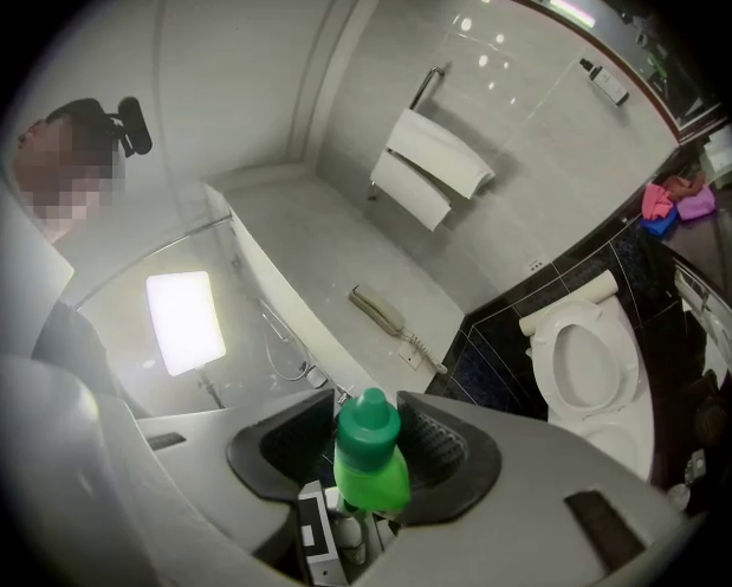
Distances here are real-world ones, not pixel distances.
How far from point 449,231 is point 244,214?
885mm

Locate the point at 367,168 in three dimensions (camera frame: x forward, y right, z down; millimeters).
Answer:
(789, 5, -620)

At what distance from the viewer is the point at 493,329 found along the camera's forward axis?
2.518 ft

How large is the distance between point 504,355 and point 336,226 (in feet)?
3.557

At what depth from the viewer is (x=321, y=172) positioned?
3.214 ft

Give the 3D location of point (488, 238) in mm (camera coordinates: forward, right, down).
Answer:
(607, 481, -217)

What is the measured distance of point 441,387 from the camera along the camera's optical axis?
59.2 cm

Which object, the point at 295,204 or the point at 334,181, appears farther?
the point at 334,181

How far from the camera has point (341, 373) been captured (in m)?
0.714

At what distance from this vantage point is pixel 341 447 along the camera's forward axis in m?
0.074

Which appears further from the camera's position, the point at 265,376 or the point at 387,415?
the point at 265,376

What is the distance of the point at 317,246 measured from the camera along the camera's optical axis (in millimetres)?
708

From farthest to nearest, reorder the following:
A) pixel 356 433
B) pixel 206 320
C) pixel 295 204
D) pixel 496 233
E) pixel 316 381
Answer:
1. pixel 316 381
2. pixel 295 204
3. pixel 206 320
4. pixel 496 233
5. pixel 356 433

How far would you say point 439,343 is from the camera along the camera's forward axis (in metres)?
0.688

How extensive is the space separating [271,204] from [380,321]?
72.6 centimetres

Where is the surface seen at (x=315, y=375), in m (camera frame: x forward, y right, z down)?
(0.887, -0.272, 0.438)

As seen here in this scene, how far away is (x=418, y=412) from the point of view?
0.239 ft

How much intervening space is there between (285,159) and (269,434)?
4.056 ft

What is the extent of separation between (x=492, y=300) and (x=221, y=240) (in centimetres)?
148.4

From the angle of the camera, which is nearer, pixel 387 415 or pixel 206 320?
pixel 387 415

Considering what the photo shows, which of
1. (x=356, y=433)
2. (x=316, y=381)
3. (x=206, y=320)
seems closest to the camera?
(x=356, y=433)

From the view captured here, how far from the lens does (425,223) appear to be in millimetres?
663

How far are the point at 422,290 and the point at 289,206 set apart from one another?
745mm
